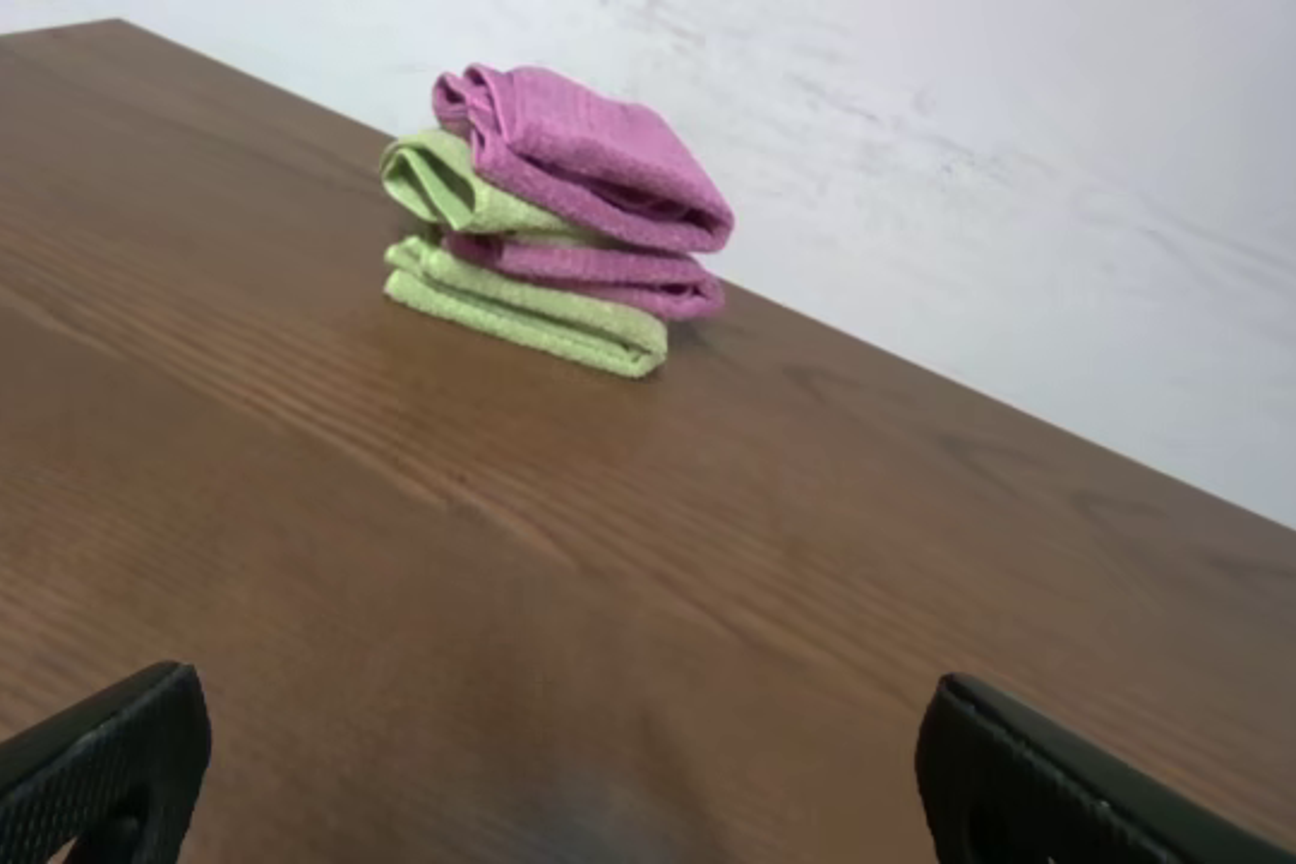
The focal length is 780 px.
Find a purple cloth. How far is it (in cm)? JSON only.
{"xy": [577, 152], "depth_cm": 38.5}
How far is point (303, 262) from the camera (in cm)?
44.6
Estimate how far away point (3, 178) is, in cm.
41.9
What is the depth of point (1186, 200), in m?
0.530
